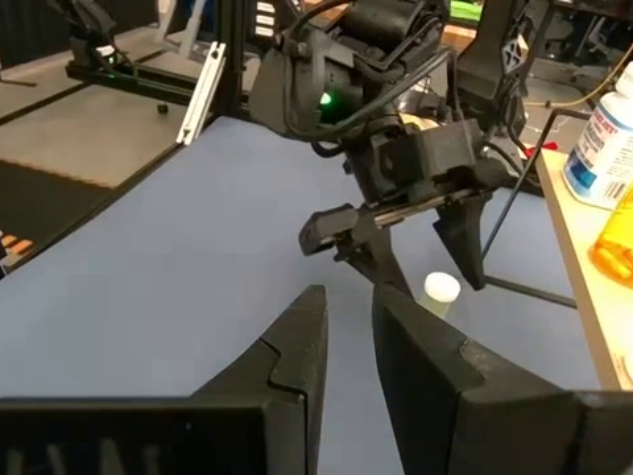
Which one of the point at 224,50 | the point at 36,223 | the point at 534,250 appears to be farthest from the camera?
the point at 36,223

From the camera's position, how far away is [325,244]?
319 millimetres

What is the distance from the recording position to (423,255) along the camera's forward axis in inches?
17.84

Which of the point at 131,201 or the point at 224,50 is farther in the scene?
the point at 224,50

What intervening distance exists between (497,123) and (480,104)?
3.8 cm

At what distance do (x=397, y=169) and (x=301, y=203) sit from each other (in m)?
0.199

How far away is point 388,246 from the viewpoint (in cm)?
32.1

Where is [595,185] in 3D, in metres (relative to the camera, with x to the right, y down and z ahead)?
(0.178, -0.033, 0.271)

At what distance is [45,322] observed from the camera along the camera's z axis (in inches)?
12.55

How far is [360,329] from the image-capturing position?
36.1 centimetres

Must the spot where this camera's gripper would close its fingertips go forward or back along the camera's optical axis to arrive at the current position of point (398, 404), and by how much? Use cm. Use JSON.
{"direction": "back", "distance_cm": 2.5}

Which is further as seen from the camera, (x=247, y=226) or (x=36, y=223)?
(x=36, y=223)

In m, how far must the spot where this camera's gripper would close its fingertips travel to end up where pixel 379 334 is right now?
0.014

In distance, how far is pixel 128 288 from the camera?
0.358m

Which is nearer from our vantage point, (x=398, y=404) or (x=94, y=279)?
(x=398, y=404)

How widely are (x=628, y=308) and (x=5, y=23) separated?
11.608 ft

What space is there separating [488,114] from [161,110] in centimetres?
239.1

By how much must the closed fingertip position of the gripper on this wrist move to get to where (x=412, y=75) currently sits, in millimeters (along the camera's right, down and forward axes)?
(56, -130, 186)

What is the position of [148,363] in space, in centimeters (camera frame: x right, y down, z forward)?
(-12.0, 9.0, 30.6)

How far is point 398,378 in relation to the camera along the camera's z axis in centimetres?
8.4

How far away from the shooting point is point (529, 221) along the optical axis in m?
0.534

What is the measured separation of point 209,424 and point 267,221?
428mm

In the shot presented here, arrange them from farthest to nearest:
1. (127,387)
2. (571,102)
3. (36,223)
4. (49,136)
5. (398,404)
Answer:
(571,102) > (49,136) > (36,223) > (127,387) > (398,404)

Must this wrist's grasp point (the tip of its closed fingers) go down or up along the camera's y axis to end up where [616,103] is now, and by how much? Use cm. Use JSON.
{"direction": "up", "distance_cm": 9.8}

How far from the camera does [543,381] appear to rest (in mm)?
62

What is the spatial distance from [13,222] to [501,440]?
1.959m

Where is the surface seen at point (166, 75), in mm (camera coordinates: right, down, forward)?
(-246, -266, 699)
